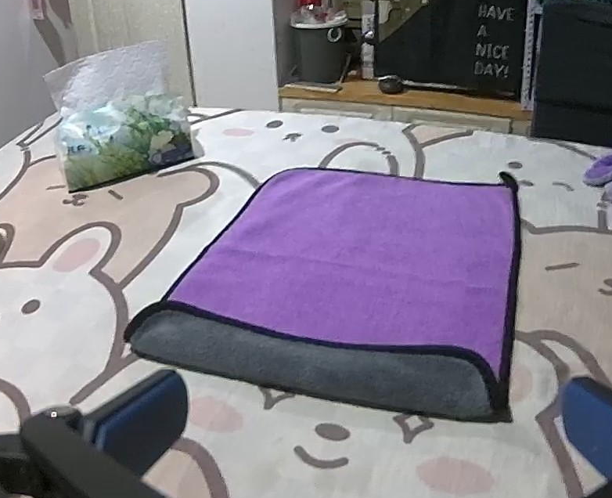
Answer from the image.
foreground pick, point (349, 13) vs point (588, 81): point (588, 81)
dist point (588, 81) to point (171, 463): 1241 mm
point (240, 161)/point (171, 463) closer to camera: point (171, 463)
